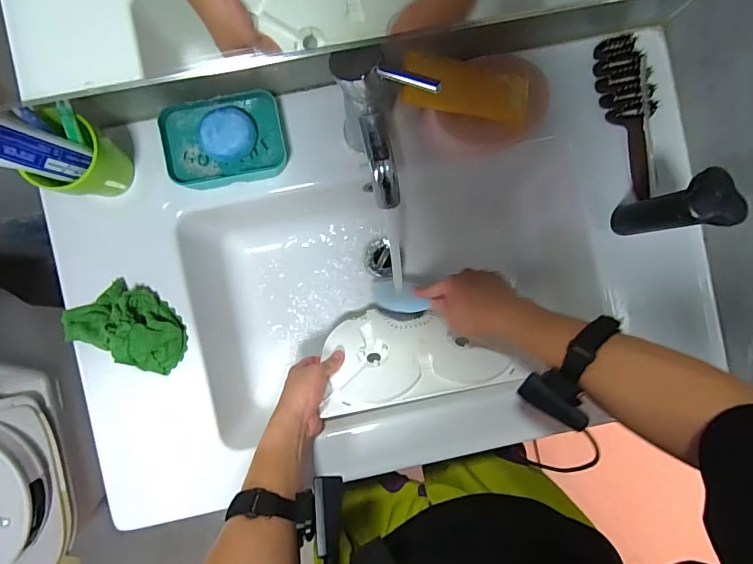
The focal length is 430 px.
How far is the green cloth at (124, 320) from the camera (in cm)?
51.4
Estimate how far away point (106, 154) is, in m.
0.446
